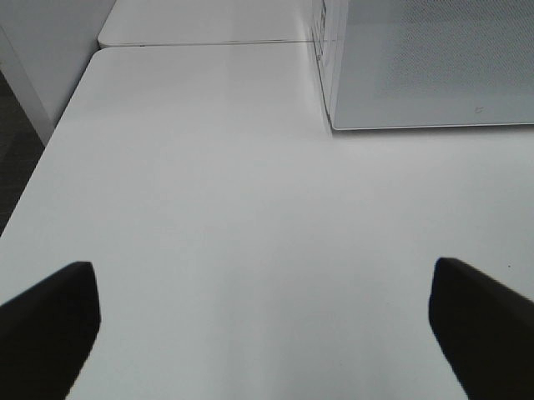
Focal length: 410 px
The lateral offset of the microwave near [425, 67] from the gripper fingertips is 17.5 cm to the right.
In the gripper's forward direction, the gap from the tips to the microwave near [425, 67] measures 34.9 cm.
